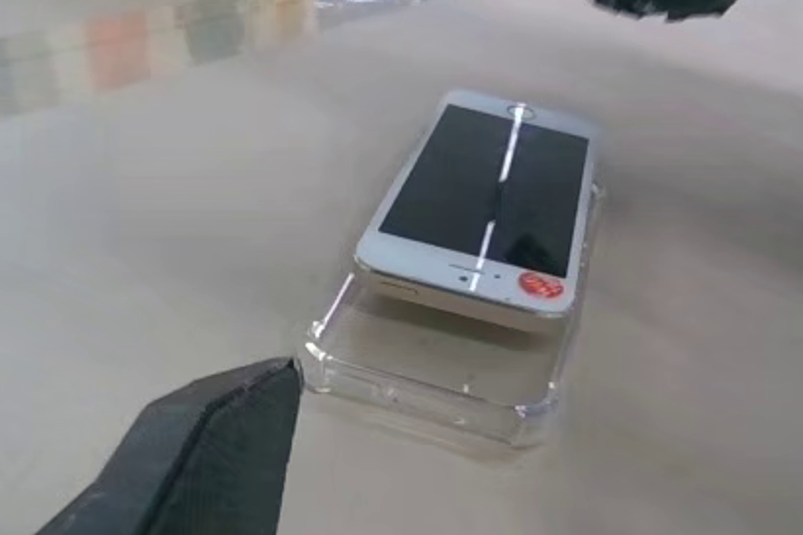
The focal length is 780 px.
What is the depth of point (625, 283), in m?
0.238
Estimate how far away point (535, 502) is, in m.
0.166
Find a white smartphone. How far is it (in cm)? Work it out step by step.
Position in the image: (476, 232)
Edges: (394, 183), (583, 232)
Span in pixels = √((583 − 394)² + (232 − 183)²) = 195 px
True span ≈ 5.8 cm
Distance = focal length × true span ÷ span in pixels = 780 × 5.8 ÷ 195 = 23.2 cm
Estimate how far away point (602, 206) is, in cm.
27.2
